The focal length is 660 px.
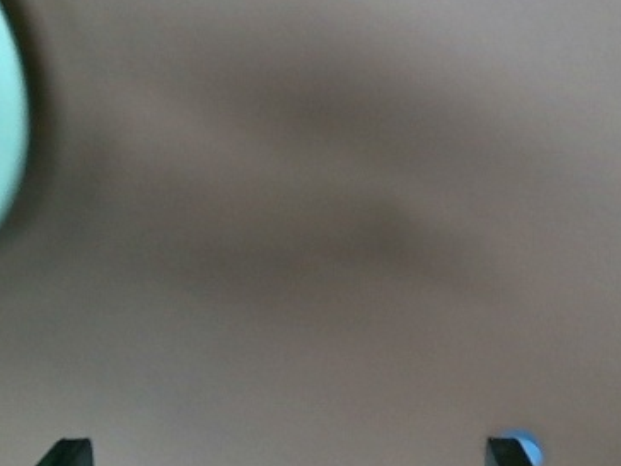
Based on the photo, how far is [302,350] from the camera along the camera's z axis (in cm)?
34.3

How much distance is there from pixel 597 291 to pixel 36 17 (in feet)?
0.939

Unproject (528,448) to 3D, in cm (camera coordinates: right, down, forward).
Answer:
(11.6, 11.5, 35.3)

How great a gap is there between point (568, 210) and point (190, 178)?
0.176 meters

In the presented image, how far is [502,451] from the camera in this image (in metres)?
0.141

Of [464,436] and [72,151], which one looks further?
[464,436]

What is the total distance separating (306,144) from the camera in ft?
0.978

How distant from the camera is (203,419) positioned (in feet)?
1.198

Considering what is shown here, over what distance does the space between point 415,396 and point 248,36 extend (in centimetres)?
20.1

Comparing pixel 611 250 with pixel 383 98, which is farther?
pixel 611 250

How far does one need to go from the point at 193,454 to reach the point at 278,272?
0.413 ft

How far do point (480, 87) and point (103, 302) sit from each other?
21.1 cm

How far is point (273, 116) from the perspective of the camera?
0.294 m

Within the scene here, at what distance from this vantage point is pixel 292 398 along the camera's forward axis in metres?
0.356

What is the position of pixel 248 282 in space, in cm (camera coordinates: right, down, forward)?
(-3.0, 2.4, 32.9)

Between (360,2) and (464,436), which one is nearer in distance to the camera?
(360,2)

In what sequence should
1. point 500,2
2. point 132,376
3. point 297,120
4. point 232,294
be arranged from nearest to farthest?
point 500,2, point 297,120, point 232,294, point 132,376

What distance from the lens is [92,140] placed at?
0.999 ft

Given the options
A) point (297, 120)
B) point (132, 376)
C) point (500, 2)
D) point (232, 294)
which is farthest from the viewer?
point (132, 376)

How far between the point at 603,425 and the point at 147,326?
0.803ft

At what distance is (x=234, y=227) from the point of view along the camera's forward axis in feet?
1.041

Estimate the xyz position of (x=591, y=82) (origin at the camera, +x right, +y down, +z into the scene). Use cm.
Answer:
(12.1, -6.5, 27.8)

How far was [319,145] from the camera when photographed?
0.298m
